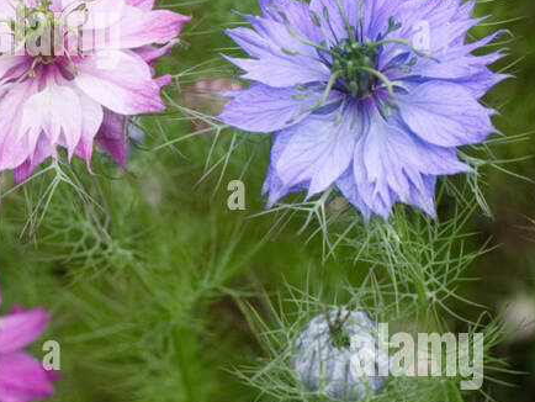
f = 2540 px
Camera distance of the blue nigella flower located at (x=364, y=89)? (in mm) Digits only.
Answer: 406
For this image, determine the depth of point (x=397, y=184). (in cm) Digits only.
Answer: 39.8
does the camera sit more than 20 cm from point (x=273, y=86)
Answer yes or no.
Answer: Yes.
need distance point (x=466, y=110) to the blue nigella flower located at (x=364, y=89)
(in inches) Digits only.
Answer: 0.6
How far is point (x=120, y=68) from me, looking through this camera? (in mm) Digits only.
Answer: 415
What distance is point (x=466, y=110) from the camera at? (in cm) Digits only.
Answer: 40.2
